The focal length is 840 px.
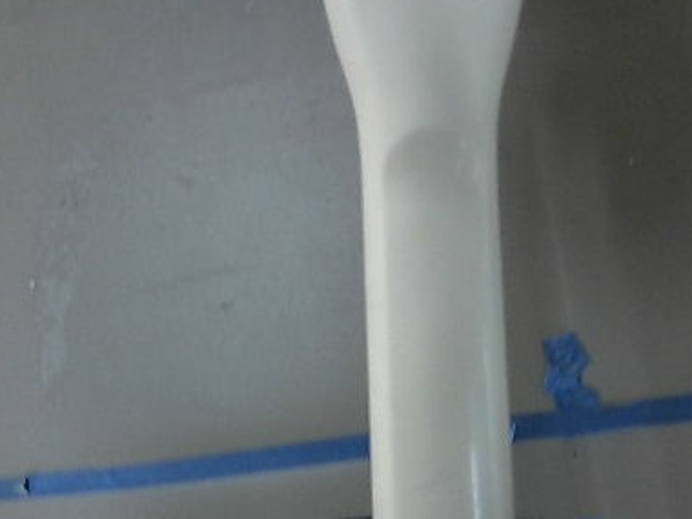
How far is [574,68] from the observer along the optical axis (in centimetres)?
24.4

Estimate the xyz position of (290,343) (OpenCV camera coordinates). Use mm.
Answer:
(-19, 28, 287)

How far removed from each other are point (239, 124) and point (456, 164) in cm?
14.2

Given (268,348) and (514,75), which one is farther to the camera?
(268,348)

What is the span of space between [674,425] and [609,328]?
3.8 cm

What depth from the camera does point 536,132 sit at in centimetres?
25.1

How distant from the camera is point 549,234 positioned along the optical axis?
0.258 m

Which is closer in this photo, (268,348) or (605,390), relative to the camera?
(605,390)

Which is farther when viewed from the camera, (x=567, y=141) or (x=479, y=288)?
(x=567, y=141)

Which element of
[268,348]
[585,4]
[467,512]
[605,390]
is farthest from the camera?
[268,348]

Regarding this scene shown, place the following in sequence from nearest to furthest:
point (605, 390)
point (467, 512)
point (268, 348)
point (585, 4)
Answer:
point (467, 512) < point (585, 4) < point (605, 390) < point (268, 348)

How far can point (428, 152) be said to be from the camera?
0.464ft

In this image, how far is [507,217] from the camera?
0.260 meters

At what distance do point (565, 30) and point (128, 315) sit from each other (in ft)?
0.566

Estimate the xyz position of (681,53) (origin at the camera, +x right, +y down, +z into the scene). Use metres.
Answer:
(0.095, -0.058, 0.237)

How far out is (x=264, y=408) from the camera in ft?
0.968

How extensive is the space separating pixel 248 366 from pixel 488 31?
6.96 inches

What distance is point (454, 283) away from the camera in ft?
0.458

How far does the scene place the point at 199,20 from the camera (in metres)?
0.265

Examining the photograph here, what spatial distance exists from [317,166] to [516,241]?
67mm

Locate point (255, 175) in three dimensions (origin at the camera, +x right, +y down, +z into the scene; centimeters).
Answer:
(-2.9, -2.7, 27.4)

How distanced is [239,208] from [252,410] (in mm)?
72

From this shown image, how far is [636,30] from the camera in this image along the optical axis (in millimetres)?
238
